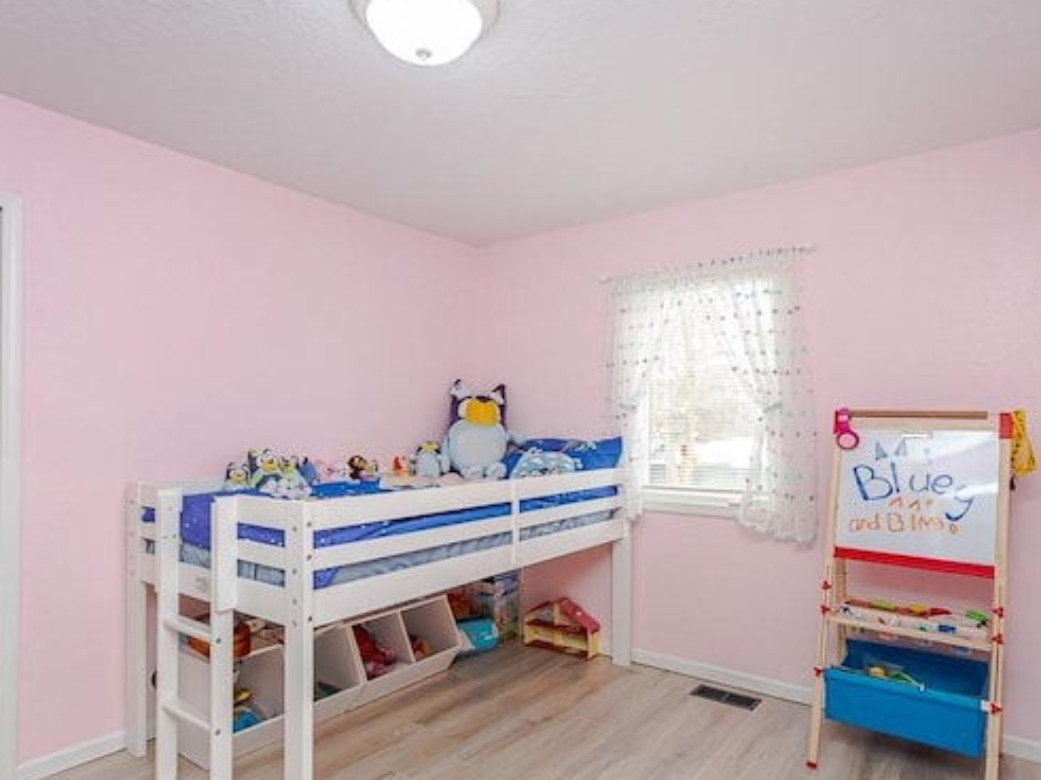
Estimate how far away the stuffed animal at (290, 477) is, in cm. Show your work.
Endpoints: (272, 481), (315, 481)
True size ≈ 18.4 cm
Size in the image = 315 − 272 = 43 px
Focal length ≈ 660 px
Depth = focal length × true size ÷ size in the image = 660 × 18.4 ÷ 43 = 282.4 cm
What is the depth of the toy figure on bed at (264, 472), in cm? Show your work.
Endpoints: (264, 448), (264, 491)
True size ≈ 18.3 cm
Size in the image = 491 − 448 = 43 px
Depth = focal length × true size ÷ size in the image = 660 × 18.3 ÷ 43 = 280.9 cm
